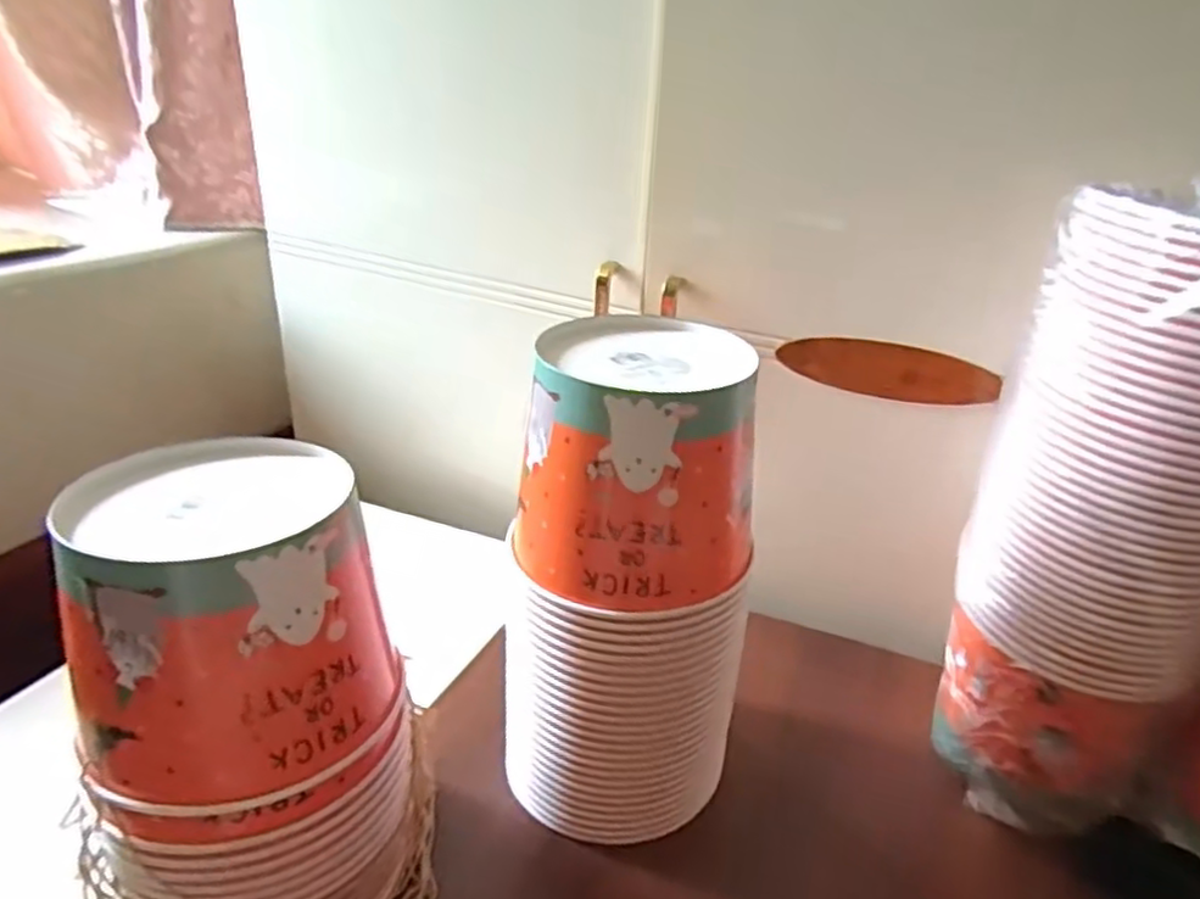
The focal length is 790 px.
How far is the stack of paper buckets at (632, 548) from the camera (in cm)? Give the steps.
Edges: (638, 314), (618, 846)
True size ≈ 34.0 cm
Size in the image = √((638 − 618)² + (846 − 314)²) = 532 px
Depth = focal length × true size ÷ size in the image = 790 × 34.0 ÷ 532 = 50.5 cm
